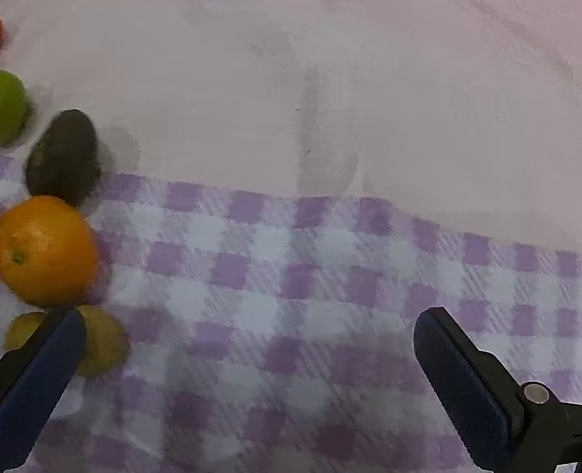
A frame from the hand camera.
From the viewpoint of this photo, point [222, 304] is 136 mm away.
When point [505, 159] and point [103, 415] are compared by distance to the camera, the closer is point [103, 415].
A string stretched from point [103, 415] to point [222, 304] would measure 62 mm.
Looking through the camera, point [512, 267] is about 143 mm away.
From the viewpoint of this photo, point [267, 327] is 134 mm away.
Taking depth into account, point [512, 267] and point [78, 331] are 160 mm apart.
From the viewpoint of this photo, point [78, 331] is 101 mm away.
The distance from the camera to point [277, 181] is 152 mm.
